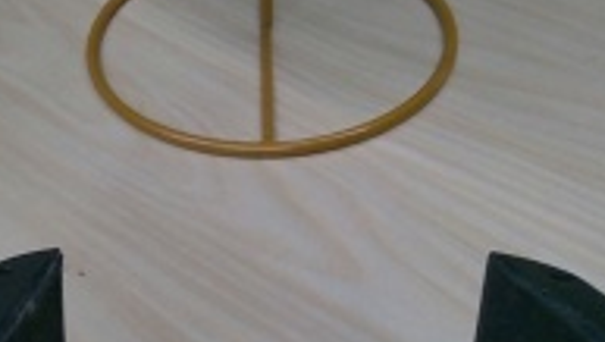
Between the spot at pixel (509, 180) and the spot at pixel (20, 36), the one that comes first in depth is the spot at pixel (509, 180).
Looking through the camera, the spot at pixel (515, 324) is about 9cm away.
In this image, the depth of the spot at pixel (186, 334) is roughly 20cm.
